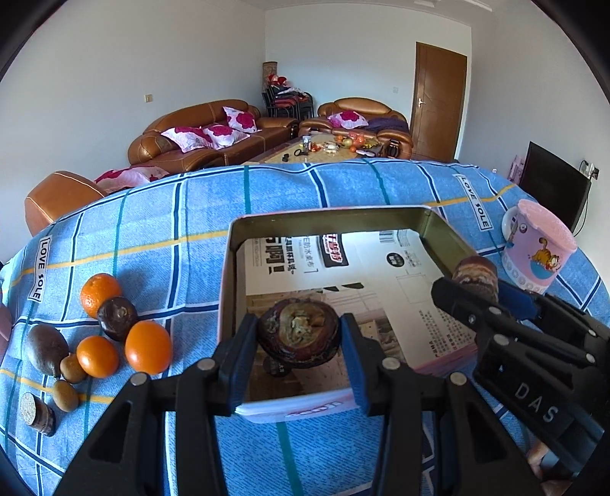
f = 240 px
the tin tray @ 228,282 z distance from camera	14.9 cm
the dark round fruit @ 299,338 z distance from camera	10.1 cm
point 496,265 z distance from camera	21.6 cm
